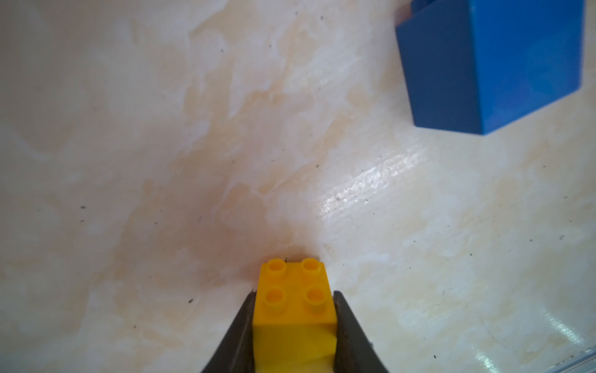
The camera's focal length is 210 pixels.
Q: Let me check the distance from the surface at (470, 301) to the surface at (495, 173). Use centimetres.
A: 8.0 cm.
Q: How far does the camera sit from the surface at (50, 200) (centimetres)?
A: 8.4 cm.
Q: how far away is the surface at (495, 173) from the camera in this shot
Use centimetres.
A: 10.5 cm.
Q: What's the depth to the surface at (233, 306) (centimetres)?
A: 11.1 cm.
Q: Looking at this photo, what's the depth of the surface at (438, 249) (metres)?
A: 0.116 m.
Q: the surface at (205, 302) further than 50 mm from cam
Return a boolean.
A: True
